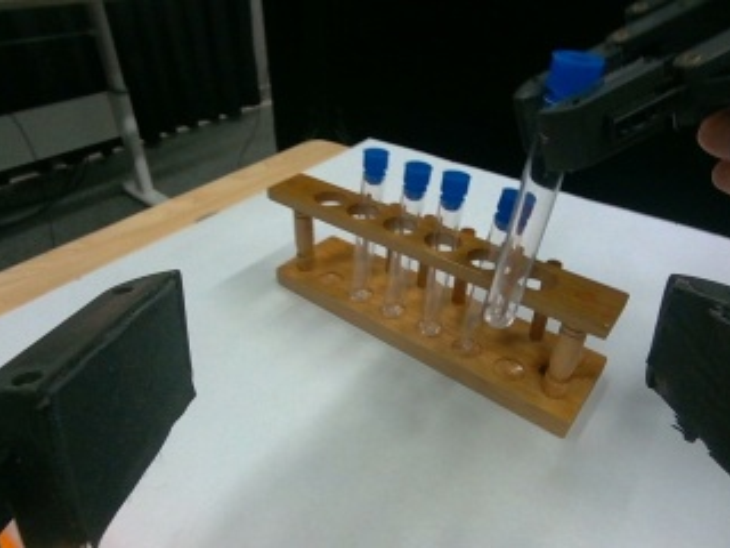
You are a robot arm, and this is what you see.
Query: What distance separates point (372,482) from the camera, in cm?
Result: 26.2 cm
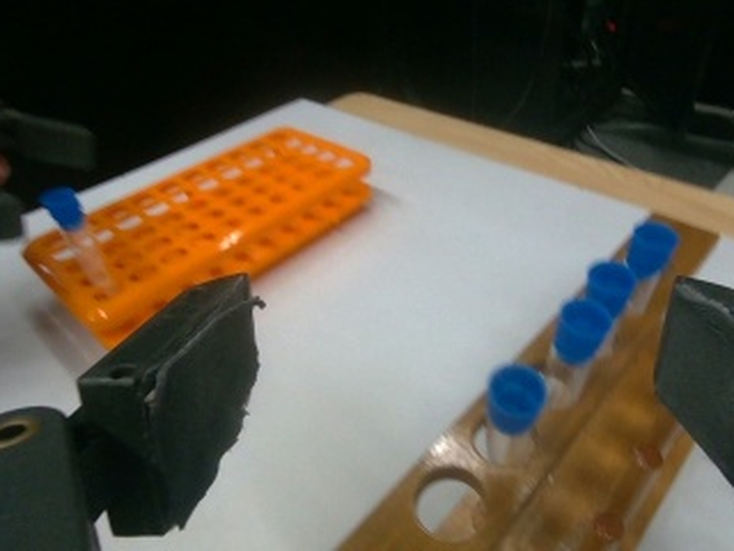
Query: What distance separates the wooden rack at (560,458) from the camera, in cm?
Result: 16.6 cm
